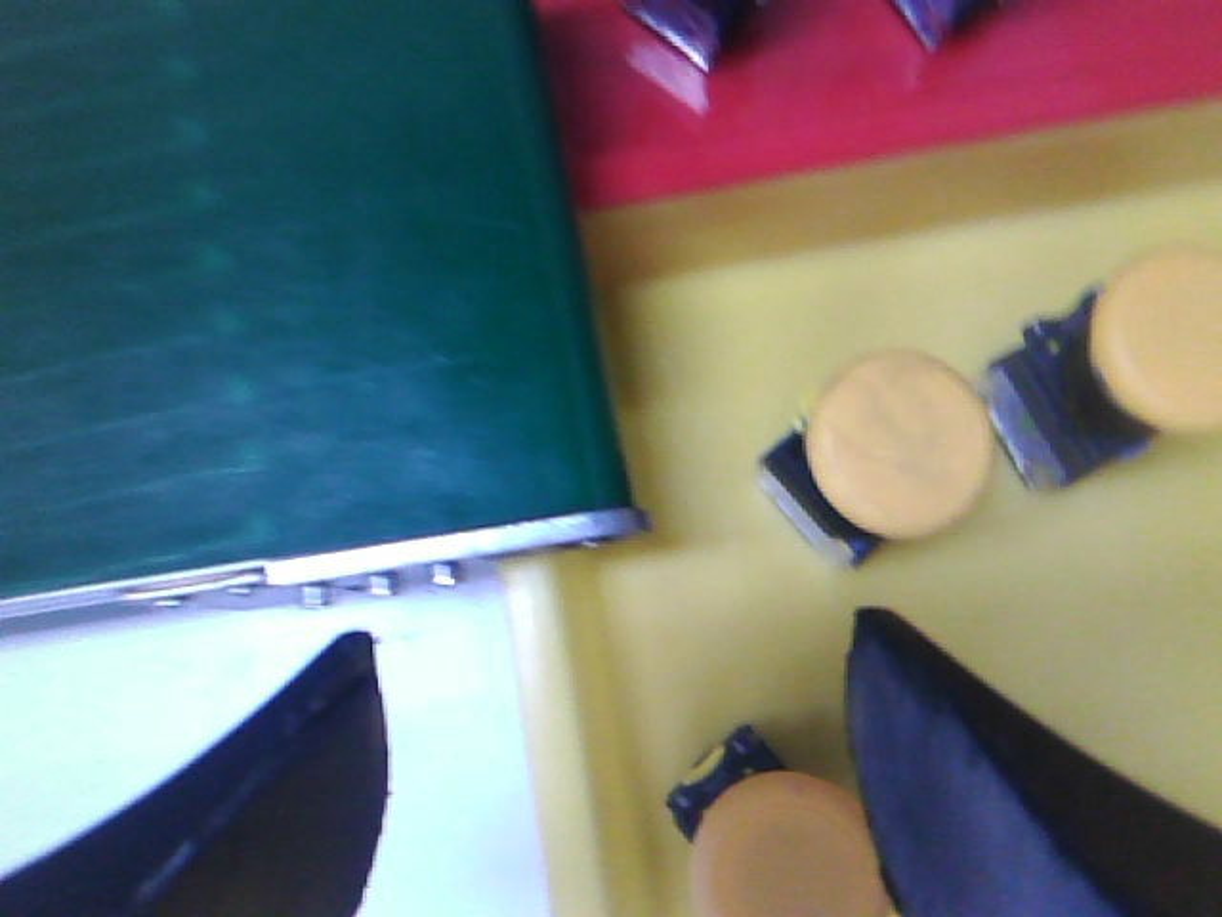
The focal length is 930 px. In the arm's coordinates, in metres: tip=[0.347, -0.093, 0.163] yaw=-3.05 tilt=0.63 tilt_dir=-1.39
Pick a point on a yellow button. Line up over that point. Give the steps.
Yellow button: at (1156, 323)
Going straight down, the gripper lands at: (658, 692)
Offset right in the image ≈ 0.110 m
Offset up in the image ≈ 0.071 m
Image right, in the arm's axes = (cos(yaw), sin(yaw)) = (cos(-3.05), sin(-3.05)) = (-0.996, -0.091)
Image up, in the arm's axes = (-sin(yaw), cos(yaw)) = (0.091, -0.996)
Move = offset right · image right + offset up · image up = 0.110 · (-0.996, -0.091) + 0.071 · (0.091, -0.996) = (-0.103, -0.081) m
New position = tip + move = (0.347, -0.093) + (-0.103, -0.081) = (0.244, -0.174) m
Length of the move = √((-0.103)² + (-0.081)²) = 0.131 m
Lined up to begin with (within 0.02 m)? 0.131 ≥ 0.02, so no
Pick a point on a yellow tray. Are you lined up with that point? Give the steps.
Yellow tray: at (1079, 593)
Going straight down, the gripper lands at: (658, 692)
Offset right in the image ≈ 0.117 m
Offset up in the image ≈ 0.022 m
Image right, in the arm's axes = (cos(yaw), sin(yaw)) = (cos(-3.05), sin(-3.05)) = (-0.996, -0.091)
Image up, in the arm's axes = (-sin(yaw), cos(yaw)) = (0.091, -0.996)
Move = offset right · image right + offset up · image up = 0.117 · (-0.996, -0.091) + 0.022 · (0.091, -0.996) = (-0.115, -0.033) m
New position = tip + move = (0.347, -0.093) + (-0.115, -0.033) = (0.232, -0.126) m
Length of the move = √((-0.115)² + (-0.033)²) = 0.120 m
Lined up (within 0.02 m)? 0.120 ≥ 0.02, so no
